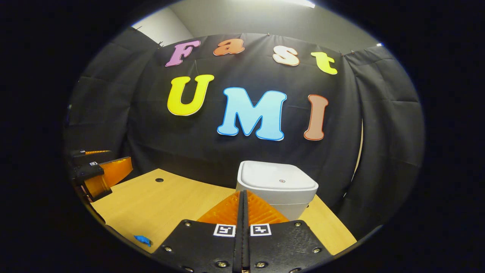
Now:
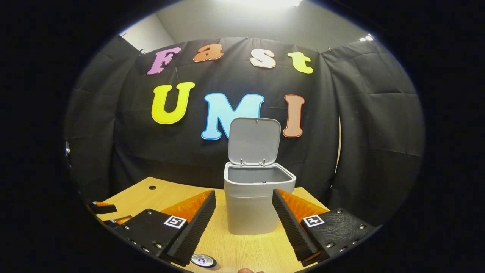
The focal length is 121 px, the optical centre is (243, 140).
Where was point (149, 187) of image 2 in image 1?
[156, 179]
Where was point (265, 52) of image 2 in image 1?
[288, 49]
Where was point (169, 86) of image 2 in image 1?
[188, 78]
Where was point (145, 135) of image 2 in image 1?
[159, 126]
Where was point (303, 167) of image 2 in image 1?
[320, 173]
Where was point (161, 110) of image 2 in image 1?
[177, 102]
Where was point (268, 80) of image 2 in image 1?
[291, 78]
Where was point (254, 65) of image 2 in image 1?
[277, 61]
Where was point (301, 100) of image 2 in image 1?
[325, 101]
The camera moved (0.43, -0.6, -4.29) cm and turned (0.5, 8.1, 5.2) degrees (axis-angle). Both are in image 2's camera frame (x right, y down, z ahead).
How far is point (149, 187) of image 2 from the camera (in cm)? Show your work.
Match in image 1: (156, 179)
Lens distortion: too large to triangulate
Depth by eye ≈ 52.9 cm
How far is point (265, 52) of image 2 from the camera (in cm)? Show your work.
Match in image 1: (288, 49)
Lens distortion: too large to triangulate
Depth by eye ≈ 65.6 cm
